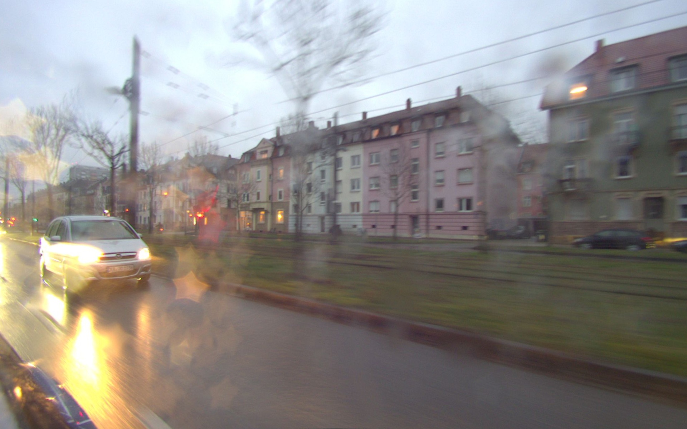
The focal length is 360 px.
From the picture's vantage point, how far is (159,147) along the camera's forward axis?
4225 centimetres

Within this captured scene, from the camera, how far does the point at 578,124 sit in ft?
104

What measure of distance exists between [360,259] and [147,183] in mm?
37338

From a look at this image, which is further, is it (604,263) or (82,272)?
(604,263)

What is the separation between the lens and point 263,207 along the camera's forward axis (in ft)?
196

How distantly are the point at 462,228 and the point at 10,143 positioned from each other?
3786 cm

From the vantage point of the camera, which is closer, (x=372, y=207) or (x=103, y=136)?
(x=103, y=136)

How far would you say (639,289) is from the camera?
6.92 m

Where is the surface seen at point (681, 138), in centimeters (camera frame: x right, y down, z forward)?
(2519, -533, 2617)

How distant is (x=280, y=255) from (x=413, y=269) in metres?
6.47

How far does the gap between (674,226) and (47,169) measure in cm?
4614

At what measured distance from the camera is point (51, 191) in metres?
25.2

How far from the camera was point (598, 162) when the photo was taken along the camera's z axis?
99.4ft

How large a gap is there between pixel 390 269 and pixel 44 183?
26.9 metres

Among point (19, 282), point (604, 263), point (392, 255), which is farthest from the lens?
point (392, 255)

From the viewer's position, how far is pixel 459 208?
127 ft

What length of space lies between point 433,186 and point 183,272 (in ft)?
113

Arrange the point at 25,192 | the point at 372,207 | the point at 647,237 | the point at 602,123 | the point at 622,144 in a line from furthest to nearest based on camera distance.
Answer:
the point at 372,207, the point at 25,192, the point at 602,123, the point at 622,144, the point at 647,237

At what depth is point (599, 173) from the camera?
30277 millimetres

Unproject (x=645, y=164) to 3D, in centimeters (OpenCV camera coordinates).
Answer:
(2436, -374, 2827)

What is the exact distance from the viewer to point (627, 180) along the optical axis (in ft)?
95.2

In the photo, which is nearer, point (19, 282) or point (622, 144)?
point (19, 282)

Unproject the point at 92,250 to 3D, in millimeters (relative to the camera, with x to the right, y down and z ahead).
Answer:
(-5638, 834, 8196)
